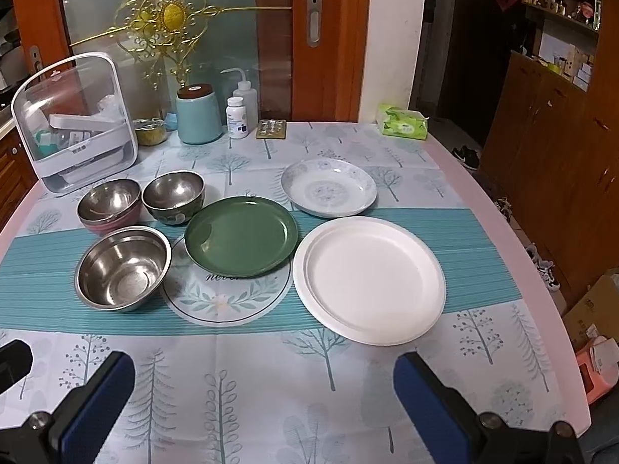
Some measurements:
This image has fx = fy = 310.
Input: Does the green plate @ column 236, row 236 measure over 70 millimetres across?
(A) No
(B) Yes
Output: (B)
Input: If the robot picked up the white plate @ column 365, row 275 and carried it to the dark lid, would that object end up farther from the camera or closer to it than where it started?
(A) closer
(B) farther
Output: (B)
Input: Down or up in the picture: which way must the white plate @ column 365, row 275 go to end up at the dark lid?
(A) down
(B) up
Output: (B)
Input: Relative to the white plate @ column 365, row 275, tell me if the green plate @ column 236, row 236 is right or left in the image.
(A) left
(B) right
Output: (A)
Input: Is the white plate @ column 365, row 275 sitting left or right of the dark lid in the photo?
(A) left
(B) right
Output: (B)
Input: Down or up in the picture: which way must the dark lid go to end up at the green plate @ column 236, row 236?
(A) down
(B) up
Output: (A)
